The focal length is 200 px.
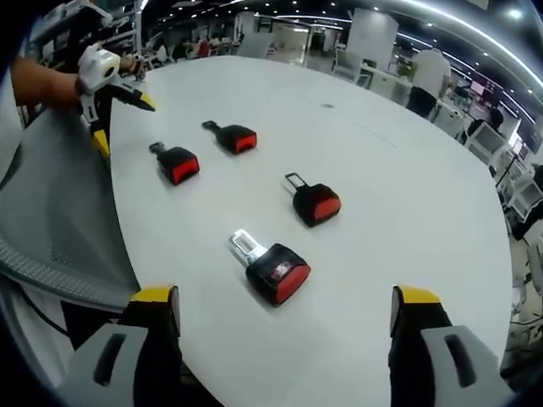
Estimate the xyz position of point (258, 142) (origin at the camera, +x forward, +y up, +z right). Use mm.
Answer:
(390, 125, -26)

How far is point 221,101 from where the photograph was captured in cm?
53.3

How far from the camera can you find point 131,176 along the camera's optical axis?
0.288 m

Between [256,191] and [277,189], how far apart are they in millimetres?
33

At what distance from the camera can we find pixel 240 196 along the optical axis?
0.277 metres

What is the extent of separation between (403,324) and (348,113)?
69.4cm

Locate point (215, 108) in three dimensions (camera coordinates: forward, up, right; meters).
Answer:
(0.499, 0.271, -0.161)

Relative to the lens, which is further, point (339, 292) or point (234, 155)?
point (234, 155)

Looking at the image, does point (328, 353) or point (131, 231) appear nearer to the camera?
point (328, 353)

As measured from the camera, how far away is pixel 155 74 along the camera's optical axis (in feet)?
2.940

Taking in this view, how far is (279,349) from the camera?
0.146 meters

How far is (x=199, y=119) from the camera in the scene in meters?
0.450

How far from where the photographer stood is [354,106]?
0.674m

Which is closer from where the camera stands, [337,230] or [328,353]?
[328,353]

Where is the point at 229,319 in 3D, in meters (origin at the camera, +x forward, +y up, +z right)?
(0.164, -0.111, -0.041)

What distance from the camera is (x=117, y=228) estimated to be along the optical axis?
0.704ft

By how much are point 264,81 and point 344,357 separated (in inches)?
35.58

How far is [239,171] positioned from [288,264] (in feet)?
0.611

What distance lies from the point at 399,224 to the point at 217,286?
28.1cm

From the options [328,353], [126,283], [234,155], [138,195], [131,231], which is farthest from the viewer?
[234,155]

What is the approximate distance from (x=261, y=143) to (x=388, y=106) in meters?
0.818

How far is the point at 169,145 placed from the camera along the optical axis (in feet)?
1.186

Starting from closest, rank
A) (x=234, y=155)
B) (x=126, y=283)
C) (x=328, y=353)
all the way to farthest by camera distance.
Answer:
(x=328, y=353) → (x=126, y=283) → (x=234, y=155)
